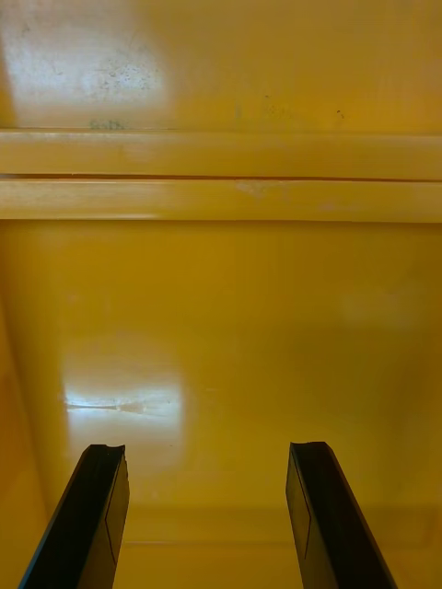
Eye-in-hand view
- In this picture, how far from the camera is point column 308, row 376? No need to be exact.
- about 235 millimeters
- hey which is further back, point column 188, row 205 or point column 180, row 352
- point column 180, row 352
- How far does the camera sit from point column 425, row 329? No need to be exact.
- about 223 millimeters
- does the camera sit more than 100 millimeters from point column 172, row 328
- yes
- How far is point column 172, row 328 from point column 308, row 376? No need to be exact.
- about 94 millimeters
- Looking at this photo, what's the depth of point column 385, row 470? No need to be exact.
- about 262 millimeters
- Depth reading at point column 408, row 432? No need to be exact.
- about 251 millimeters
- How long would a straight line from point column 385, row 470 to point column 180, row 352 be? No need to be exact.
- about 177 millimeters
